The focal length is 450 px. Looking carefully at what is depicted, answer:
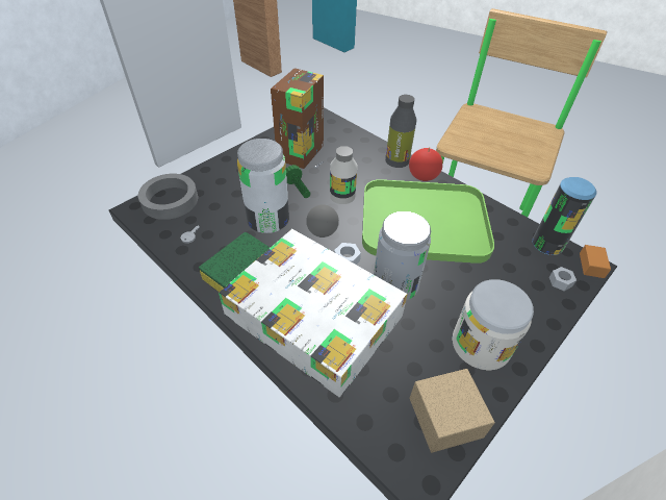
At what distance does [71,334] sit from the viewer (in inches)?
66.80

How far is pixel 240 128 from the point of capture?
2652 mm

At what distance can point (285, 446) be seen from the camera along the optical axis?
4.718 ft

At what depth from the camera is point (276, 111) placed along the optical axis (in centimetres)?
85.0

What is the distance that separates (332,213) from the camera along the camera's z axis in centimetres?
75.9

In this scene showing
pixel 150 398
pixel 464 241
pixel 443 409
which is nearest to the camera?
pixel 443 409

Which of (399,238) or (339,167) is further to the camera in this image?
(339,167)

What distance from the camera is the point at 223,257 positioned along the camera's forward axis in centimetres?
71.5

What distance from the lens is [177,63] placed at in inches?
84.45

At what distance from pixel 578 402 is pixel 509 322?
4.150ft

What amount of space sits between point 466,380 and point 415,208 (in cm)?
37.0

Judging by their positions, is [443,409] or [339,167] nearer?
[443,409]

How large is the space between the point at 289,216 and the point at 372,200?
0.525 ft

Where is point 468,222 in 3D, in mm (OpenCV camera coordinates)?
(248, -50, 820)

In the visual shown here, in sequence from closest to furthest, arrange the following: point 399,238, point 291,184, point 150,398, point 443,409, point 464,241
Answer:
point 443,409 → point 399,238 → point 464,241 → point 291,184 → point 150,398

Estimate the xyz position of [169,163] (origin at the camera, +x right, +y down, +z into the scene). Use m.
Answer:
(-0.884, -0.468, 2.417)

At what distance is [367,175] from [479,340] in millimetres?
442

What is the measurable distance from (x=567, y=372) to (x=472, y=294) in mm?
1306

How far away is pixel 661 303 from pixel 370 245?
169.0cm

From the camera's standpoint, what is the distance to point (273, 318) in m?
0.61

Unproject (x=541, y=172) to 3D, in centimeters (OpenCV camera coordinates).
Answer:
(78.0, -29.0, 167.5)

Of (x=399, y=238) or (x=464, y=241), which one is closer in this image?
(x=399, y=238)

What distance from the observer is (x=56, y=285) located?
6.070 ft
